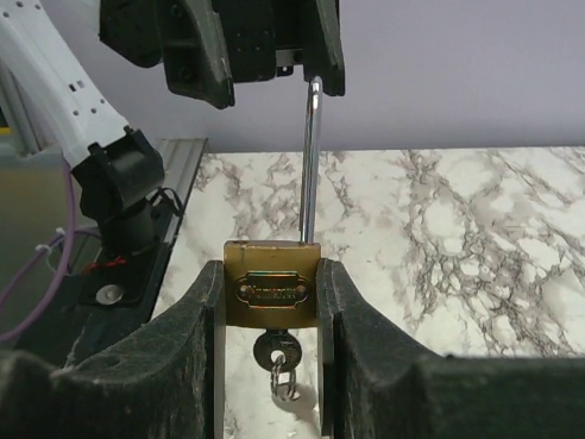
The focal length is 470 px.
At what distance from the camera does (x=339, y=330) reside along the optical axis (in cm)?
8.9

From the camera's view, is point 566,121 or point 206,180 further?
point 566,121

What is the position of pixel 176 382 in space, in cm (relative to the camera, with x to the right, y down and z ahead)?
(-1.6, 2.3, 6.6)

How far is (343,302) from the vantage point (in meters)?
0.103

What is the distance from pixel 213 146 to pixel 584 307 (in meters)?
0.607

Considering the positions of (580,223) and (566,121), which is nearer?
(580,223)

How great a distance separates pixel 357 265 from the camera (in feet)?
1.825

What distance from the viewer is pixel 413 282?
0.530m

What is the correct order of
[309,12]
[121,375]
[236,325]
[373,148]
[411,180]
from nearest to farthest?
[121,375] < [236,325] < [309,12] < [411,180] < [373,148]

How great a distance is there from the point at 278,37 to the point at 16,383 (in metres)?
0.249

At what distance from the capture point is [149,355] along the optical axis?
7.6cm

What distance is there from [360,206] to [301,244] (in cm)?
51.6

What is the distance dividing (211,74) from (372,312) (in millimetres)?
127

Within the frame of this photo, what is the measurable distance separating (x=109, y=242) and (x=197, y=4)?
420mm

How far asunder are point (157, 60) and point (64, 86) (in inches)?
6.38

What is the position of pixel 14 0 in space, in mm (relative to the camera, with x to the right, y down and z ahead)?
(-266, -209, 442)

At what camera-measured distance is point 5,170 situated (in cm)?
75.0

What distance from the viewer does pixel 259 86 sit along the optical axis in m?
0.761

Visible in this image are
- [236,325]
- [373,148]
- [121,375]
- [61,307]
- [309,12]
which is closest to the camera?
[121,375]

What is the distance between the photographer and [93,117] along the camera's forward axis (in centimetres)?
48.2

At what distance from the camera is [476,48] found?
71.2cm

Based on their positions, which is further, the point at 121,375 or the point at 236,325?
the point at 236,325

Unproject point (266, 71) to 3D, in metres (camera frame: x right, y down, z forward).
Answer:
(-0.014, -0.082, 0.258)
